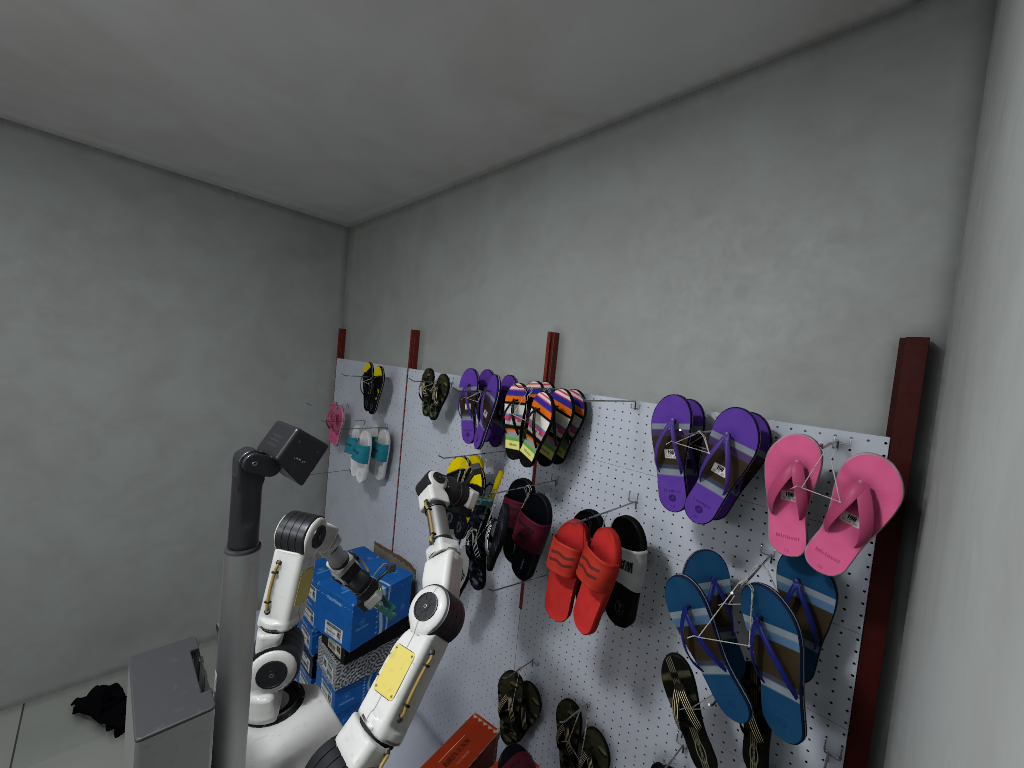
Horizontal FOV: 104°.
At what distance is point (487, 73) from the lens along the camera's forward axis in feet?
3.726

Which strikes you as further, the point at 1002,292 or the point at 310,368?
the point at 310,368

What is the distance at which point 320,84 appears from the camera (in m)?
1.255

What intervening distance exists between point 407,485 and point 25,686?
1970mm

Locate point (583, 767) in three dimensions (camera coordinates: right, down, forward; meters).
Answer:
(0.216, 1.157, 1.217)

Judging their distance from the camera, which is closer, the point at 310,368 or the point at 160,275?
the point at 160,275

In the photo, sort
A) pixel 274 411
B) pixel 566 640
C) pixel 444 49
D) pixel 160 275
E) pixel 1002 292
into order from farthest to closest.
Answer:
pixel 274 411
pixel 160 275
pixel 566 640
pixel 444 49
pixel 1002 292

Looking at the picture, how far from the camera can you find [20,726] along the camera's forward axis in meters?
1.773

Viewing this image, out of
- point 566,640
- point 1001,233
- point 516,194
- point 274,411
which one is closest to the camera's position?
point 1001,233

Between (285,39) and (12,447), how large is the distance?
6.940 ft

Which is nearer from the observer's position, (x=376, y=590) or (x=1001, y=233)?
(x=1001, y=233)

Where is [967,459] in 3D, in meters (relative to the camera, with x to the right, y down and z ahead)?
(0.371, 0.062, 0.329)

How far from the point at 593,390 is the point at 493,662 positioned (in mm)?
1114

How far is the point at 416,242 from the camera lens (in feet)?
6.932

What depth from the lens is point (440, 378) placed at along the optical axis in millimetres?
1669

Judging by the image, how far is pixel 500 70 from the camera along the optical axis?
111.9 cm

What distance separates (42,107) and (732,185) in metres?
2.495

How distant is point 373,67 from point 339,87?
17.7cm

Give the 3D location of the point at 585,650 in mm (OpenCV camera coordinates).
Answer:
(228, 828, 1254)

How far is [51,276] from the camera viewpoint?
5.929ft

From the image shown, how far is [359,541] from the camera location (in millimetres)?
2349

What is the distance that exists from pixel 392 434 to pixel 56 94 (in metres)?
1.787

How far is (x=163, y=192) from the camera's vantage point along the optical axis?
2039mm
